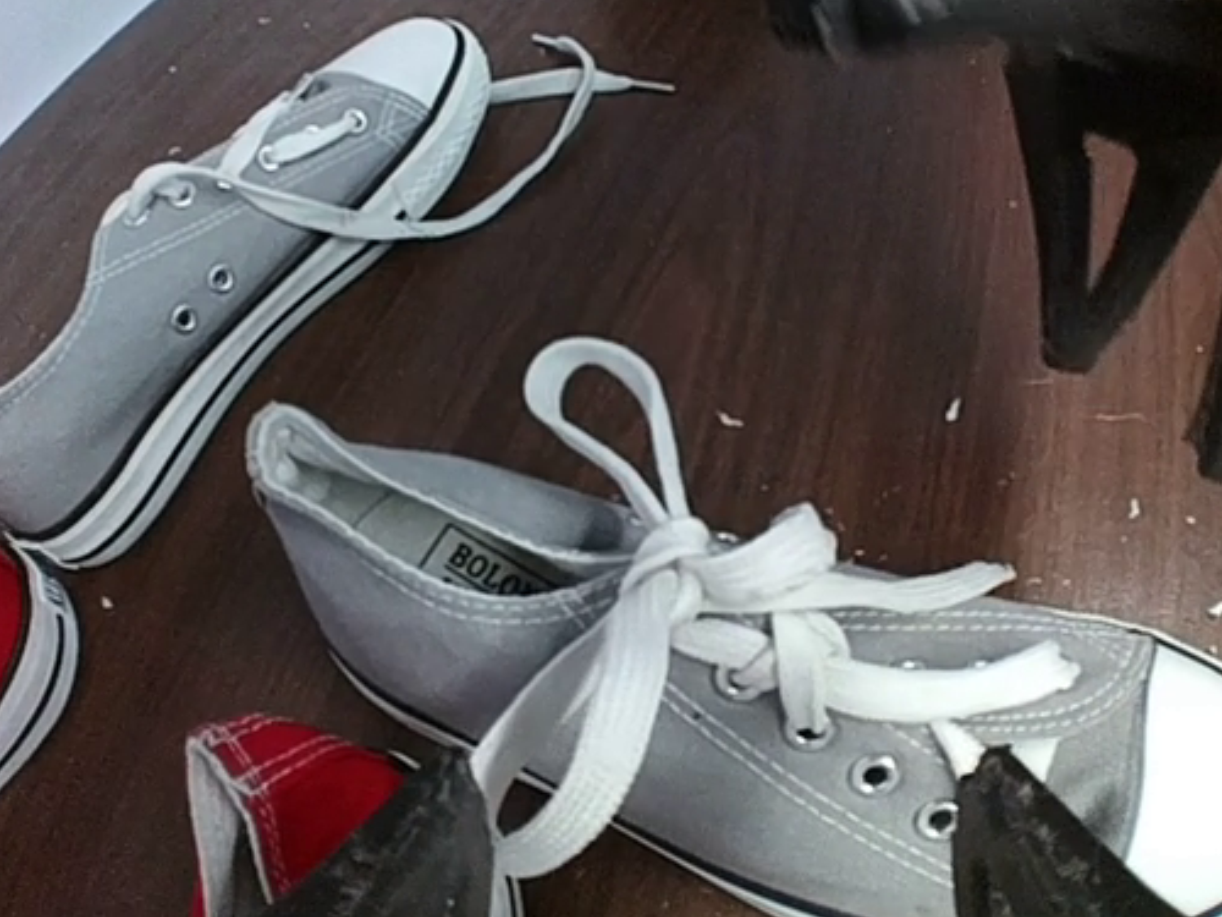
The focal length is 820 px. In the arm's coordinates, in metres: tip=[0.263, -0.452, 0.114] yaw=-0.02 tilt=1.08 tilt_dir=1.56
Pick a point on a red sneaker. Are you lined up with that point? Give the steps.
Red sneaker: pixel (15, 639)
Spot straight below the gripper: (725, 837)
Offset right in the picture ≈ -0.197 m
Offset up in the picture ≈ 0.025 m
Picture right, in the arm's axes = (cos(yaw), sin(yaw)) = (cos(-0.02), sin(-0.02)) = (1.000, -0.020)
Picture up, in the arm's axes = (-sin(yaw), cos(yaw)) = (0.020, 1.000)
Move = offset right × picture right + offset up × picture up = -0.197 × (1.000, -0.020) + 0.025 × (0.020, 1.000) = (-0.197, 0.029) m
New position = tip + move = (0.263, -0.452) + (-0.197, 0.029) = (0.066, -0.423) m
Length of the move = √((-0.197)² + 0.029²) = 0.199 m
Lined up (within 0.02 m)? 0.199 ≥ 0.02, so no
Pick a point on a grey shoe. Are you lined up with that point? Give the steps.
Grey shoe: pixel (775, 710)
Spot straight below the gripper: (725, 837)
Offset right in the picture ≈ 0.010 m
Offset up in the picture ≈ 0.022 m
Picture right, in the arm's axes = (cos(yaw), sin(yaw)) = (cos(-0.02), sin(-0.02)) = (1.000, -0.020)
Picture up, in the arm's axes = (-sin(yaw), cos(yaw)) = (0.020, 1.000)
Move = offset right × picture right + offset up × picture up = 0.010 × (1.000, -0.020) + 0.022 × (0.020, 1.000) = (0.010, 0.022) m
New position = tip + move = (0.263, -0.452) + (0.010, 0.022) = (0.273, -0.430) m
Length of the move = √(0.010² + 0.022²) = 0.024 m
Lined up (within 0.02 m)? 0.024 ≥ 0.02, so no
